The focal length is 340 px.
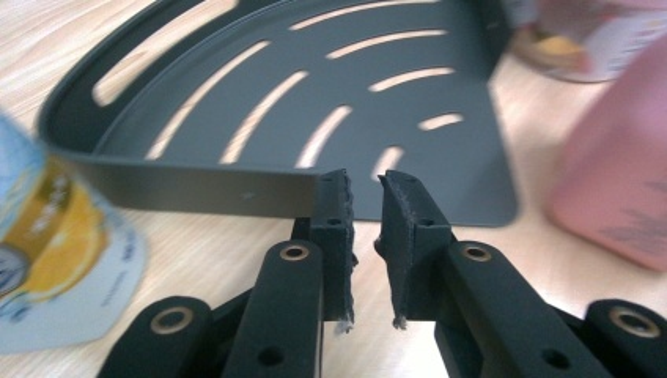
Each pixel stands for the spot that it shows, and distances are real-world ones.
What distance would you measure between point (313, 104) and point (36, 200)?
0.140 m

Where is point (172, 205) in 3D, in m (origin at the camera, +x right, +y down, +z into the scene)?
(-0.076, 0.008, 0.161)

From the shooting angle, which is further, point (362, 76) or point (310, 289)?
point (362, 76)

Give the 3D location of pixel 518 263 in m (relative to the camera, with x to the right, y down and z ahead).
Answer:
(0.085, 0.034, 0.157)

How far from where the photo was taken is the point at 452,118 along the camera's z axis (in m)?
0.200

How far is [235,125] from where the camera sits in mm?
195

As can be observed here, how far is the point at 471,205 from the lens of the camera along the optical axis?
170 mm

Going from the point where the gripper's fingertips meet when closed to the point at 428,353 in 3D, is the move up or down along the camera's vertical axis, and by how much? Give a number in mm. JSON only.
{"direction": "down", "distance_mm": 59}

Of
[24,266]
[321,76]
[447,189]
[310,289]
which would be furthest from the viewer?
[321,76]

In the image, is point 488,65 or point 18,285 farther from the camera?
point 488,65

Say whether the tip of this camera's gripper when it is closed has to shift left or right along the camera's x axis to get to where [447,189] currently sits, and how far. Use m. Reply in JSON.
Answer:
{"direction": "right", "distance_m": 0.049}

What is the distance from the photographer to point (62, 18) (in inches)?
9.64

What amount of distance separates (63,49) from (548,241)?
0.314 meters

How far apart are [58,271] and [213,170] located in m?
0.058

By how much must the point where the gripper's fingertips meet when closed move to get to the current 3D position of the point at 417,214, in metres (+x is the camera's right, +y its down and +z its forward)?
(0.010, -0.001, -0.033)

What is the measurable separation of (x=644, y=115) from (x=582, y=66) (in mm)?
119

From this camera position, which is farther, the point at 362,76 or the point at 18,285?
the point at 362,76

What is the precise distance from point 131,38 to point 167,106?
0.127 feet

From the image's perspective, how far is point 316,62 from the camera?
223 mm

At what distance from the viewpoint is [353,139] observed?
0.627 ft

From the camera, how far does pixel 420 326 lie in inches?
5.58

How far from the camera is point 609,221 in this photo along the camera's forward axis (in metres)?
0.143

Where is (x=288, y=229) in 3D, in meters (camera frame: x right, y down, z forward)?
(-0.022, 0.019, 0.163)

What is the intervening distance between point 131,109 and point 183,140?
3.9 cm

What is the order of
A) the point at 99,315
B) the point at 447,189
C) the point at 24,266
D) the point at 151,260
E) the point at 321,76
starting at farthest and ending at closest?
the point at 321,76 > the point at 447,189 > the point at 151,260 > the point at 99,315 > the point at 24,266

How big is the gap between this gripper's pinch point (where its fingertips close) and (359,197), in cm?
5.9

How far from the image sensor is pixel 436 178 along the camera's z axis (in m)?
0.178
